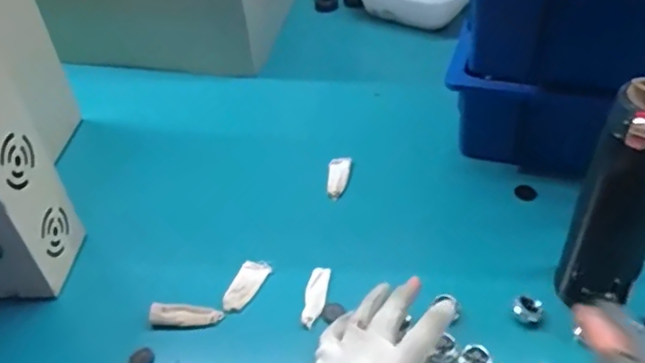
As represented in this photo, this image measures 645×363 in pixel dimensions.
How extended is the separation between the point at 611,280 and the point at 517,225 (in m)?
0.12

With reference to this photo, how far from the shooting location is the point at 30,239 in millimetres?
522

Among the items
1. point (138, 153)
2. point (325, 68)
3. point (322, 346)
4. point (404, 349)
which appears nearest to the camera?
point (404, 349)

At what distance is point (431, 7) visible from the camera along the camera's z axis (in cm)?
89.2

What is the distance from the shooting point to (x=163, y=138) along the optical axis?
0.75 m

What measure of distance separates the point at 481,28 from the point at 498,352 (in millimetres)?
293

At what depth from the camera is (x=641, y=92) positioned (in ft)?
1.32

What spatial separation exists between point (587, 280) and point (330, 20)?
0.59 meters

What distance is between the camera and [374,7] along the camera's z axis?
91.0 centimetres

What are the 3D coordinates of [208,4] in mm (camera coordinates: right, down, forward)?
(-152, -237, 789)

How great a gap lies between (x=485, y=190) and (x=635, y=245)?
0.650ft

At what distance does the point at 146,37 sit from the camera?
32.83 inches

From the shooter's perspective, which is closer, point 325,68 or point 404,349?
point 404,349

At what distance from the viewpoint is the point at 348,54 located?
0.85 meters

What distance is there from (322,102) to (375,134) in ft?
0.28

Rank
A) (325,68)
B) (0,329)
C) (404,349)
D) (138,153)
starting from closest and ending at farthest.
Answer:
(404,349) → (0,329) → (138,153) → (325,68)

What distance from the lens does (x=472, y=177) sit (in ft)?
2.18

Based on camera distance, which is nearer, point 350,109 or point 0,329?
point 0,329

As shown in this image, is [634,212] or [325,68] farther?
[325,68]

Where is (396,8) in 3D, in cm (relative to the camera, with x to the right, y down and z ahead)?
(11.2, -26.3, 90.1)

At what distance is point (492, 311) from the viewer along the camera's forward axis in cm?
52.8

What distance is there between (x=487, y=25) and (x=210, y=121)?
1.221 ft

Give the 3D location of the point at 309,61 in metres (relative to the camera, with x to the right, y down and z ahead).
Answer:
(-0.018, -0.171, 0.842)
